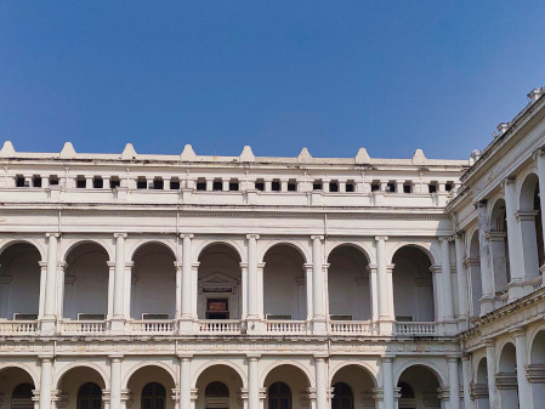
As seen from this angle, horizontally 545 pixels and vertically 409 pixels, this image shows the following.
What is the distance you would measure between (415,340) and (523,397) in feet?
25.6

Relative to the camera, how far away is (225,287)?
3862 centimetres

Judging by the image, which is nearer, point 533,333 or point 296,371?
point 533,333

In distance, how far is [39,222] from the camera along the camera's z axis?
34.6 m

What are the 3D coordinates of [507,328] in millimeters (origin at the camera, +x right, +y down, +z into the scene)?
(8533, 4511, 29098)

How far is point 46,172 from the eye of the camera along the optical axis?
35.8 metres

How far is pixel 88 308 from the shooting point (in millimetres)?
37258

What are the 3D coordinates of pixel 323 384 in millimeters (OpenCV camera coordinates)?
(2187, 7730, 34030)

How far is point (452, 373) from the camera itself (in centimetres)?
3479

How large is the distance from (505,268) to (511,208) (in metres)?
3.55

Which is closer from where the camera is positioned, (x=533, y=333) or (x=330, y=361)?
(x=533, y=333)

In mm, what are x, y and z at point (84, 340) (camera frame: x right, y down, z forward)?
(-7980, 5770, 33323)

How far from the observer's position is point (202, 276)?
127 feet

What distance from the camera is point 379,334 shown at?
114 ft

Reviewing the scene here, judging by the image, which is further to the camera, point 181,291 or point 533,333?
point 181,291

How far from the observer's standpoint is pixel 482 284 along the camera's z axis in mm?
32268

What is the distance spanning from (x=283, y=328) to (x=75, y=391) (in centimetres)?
990

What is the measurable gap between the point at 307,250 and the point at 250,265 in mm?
2669

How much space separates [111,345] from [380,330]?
11667 mm

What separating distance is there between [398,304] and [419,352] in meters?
4.66

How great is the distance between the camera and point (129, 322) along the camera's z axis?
111 ft
